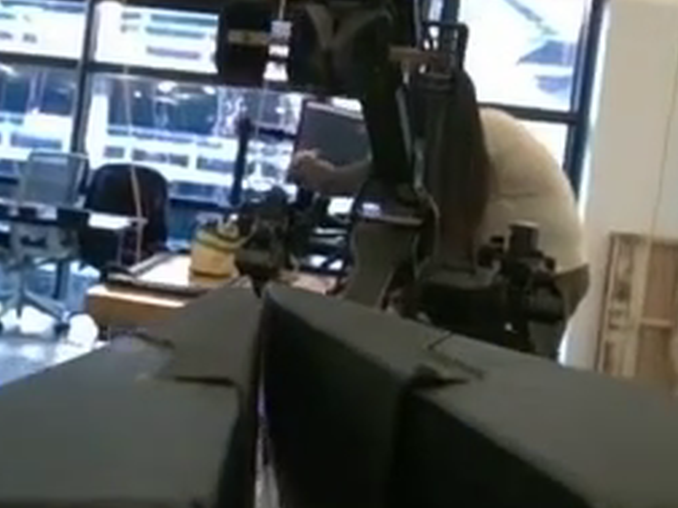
What's the camera depth reading for the spot at column 47, row 60 (feet)? Round it. 16 feet.
So how far is the spot at column 117, row 288 from the spot at column 195, row 138 (feet)? Round it. 9 feet.
Is the spot at column 509, row 173 further away from the camera than the spot at column 117, row 288? Yes.
